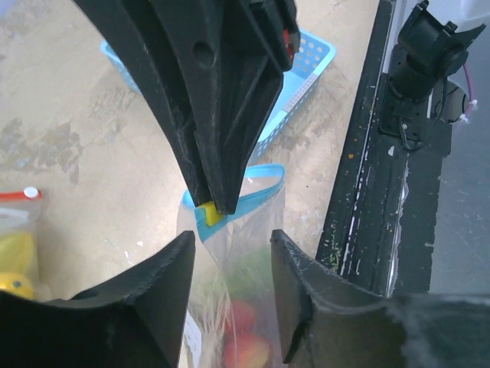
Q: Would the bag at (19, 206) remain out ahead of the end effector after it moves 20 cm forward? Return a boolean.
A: false
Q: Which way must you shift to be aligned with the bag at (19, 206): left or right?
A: left
